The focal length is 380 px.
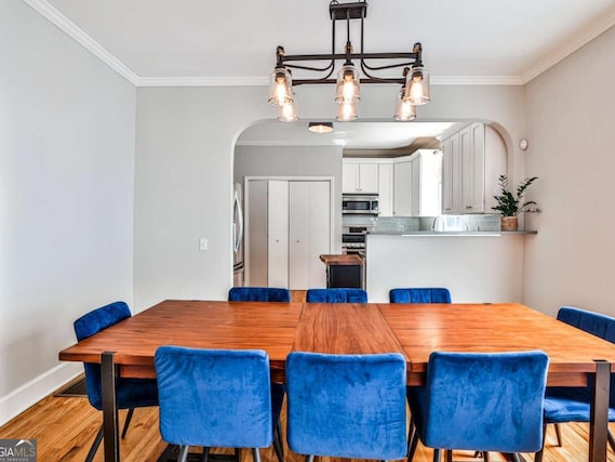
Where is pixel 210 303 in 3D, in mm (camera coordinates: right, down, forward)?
(-597, 445, 2340)

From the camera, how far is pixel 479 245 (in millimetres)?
3539

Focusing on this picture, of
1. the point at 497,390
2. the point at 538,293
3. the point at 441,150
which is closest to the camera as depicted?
the point at 497,390

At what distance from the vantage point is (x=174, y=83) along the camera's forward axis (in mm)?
3528

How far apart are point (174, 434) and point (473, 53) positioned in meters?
3.21

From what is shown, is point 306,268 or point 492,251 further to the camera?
point 306,268

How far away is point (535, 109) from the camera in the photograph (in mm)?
3267

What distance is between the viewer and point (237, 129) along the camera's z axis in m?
3.54

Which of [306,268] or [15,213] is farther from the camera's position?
[306,268]

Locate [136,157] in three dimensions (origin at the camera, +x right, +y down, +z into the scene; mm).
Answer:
(-1596, -688, 3571)

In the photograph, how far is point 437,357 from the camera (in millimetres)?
1297

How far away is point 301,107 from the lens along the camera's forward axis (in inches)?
138

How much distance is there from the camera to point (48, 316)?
2558mm

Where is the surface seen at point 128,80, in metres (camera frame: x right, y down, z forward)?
(-1.61, -1.35, 3.44)

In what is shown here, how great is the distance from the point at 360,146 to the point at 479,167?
310 cm

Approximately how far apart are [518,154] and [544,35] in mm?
1075

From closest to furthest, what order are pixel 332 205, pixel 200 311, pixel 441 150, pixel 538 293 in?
pixel 200 311 < pixel 538 293 < pixel 441 150 < pixel 332 205

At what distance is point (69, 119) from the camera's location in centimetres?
274

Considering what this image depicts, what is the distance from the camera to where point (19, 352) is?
2.36 metres

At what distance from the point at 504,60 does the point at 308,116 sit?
5.54 feet

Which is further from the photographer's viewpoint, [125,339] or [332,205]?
[332,205]

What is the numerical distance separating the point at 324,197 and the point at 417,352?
4963 mm

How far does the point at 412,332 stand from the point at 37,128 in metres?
2.56
